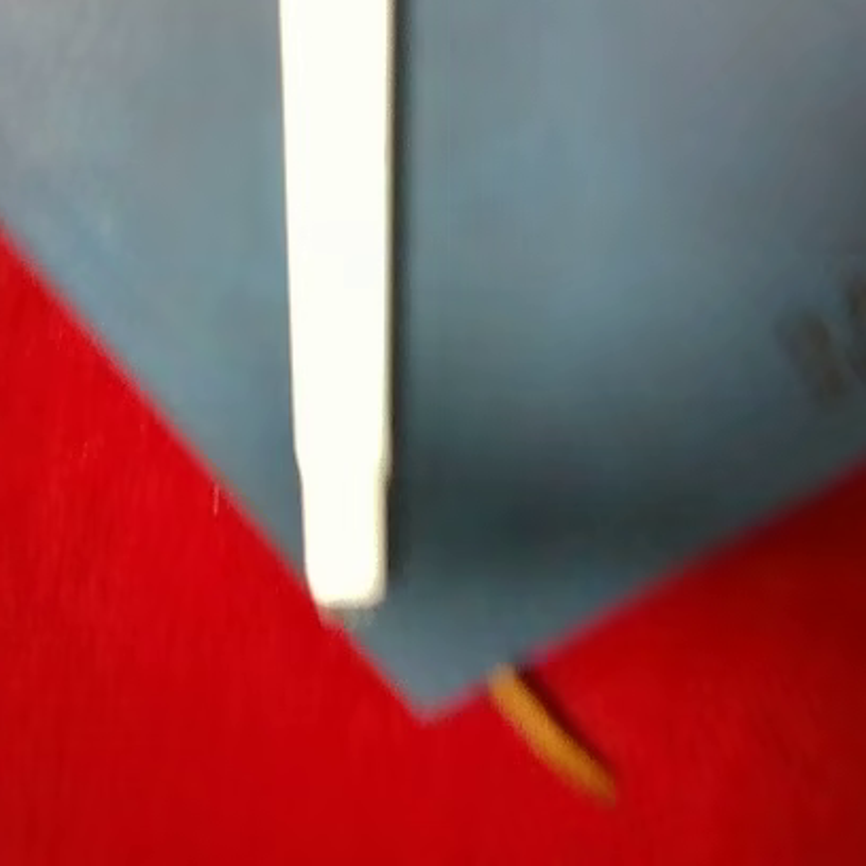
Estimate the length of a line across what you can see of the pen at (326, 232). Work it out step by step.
Real span ≈ 1.8 cm
Opposite edges: (287, 232), (391, 232)
Span in pixels = 391 - 287 = 104 px
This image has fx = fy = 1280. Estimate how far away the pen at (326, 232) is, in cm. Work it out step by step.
Depth = focal length · real span / span in pixels = 1280 · 1.8 / 104 = 22.2 cm
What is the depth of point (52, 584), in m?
0.26
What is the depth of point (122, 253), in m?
0.22
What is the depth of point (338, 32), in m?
0.20
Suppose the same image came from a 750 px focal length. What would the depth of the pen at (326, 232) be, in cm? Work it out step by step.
Depth = focal length · real span / span in pixels = 750 · 1.8 / 104 = 13.0 cm
